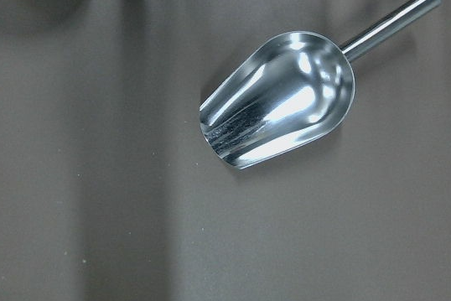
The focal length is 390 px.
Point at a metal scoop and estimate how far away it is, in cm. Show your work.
Position in the image: (290, 93)
Edge pixels: (305, 32), (344, 116)
Apparent size = √((344 - 305)² + (116 - 32)²) = 93 px
Physical size ≈ 8.3 cm
Depth = focal length · physical size / apparent size = 390 · 8.3 / 93 = 34.8 cm
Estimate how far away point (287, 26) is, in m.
0.383
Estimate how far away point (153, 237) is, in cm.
37.4
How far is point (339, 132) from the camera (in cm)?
38.1
